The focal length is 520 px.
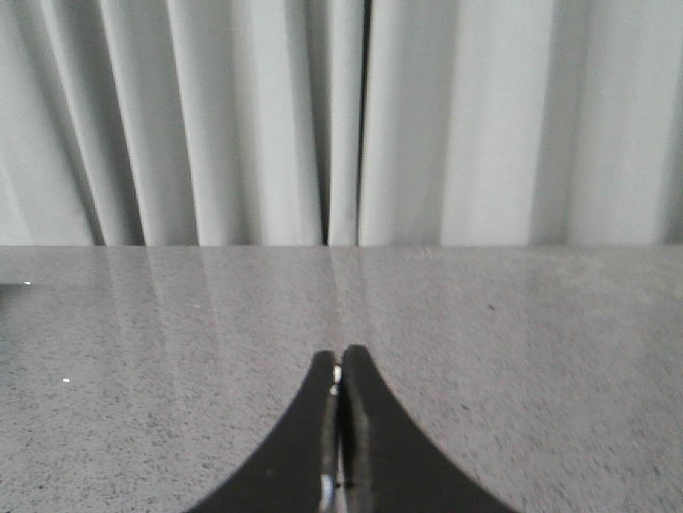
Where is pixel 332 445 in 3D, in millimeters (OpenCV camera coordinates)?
(-1, 30, 78)

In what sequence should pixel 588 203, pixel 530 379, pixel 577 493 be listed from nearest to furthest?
pixel 577 493 < pixel 530 379 < pixel 588 203

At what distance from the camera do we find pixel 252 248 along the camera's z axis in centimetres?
76.6

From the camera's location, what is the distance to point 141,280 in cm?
67.1

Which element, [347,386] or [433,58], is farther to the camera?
[433,58]

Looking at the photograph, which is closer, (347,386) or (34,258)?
(347,386)

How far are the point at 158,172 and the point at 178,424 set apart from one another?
0.479 metres

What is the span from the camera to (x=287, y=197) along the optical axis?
0.746 m

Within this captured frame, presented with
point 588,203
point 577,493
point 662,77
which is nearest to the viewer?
point 577,493

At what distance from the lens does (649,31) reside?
2.043 feet

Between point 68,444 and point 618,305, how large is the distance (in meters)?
0.520

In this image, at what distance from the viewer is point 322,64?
2.262ft

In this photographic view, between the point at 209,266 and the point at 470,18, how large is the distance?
456mm

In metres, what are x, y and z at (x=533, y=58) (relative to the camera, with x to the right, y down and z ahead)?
(0.235, -0.224, 0.640)

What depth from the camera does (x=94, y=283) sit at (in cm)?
66.6

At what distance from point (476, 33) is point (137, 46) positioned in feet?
1.452

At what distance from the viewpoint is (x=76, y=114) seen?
738 millimetres

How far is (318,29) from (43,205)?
0.486m

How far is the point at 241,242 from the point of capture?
31.82 inches

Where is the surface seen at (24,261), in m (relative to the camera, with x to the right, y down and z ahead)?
(-0.449, 0.024, 0.758)

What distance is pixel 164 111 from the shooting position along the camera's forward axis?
0.761 meters

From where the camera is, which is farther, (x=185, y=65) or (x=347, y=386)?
(x=185, y=65)

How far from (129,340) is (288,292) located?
0.179 metres
